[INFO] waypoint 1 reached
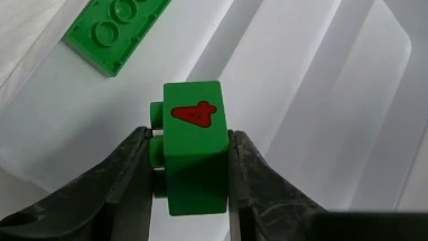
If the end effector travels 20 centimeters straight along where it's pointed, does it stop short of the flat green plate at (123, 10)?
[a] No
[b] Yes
a
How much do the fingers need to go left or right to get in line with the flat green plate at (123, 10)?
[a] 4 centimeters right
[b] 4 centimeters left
b
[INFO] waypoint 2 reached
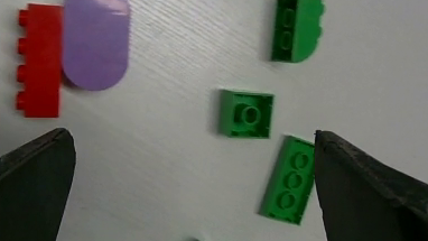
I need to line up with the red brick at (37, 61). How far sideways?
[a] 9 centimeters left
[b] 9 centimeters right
a
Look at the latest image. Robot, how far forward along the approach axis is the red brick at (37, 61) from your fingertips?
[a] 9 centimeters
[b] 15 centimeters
a
